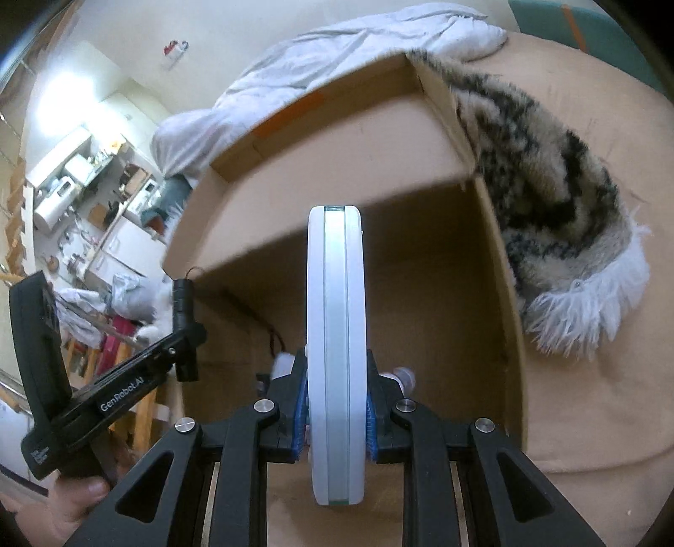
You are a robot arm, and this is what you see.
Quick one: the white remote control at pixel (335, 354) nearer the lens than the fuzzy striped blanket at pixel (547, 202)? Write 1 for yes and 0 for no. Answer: 1
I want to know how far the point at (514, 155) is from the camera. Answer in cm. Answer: 15.1 cm
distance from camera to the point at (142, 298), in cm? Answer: 149.9 cm
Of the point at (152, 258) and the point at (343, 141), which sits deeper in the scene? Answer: The point at (152, 258)
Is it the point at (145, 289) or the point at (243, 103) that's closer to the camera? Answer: The point at (243, 103)
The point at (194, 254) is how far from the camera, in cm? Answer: 25.1 cm
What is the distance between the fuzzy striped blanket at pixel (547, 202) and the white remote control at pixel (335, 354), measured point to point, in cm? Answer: 21.9 cm
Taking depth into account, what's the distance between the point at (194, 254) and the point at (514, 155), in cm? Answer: 32.3 cm
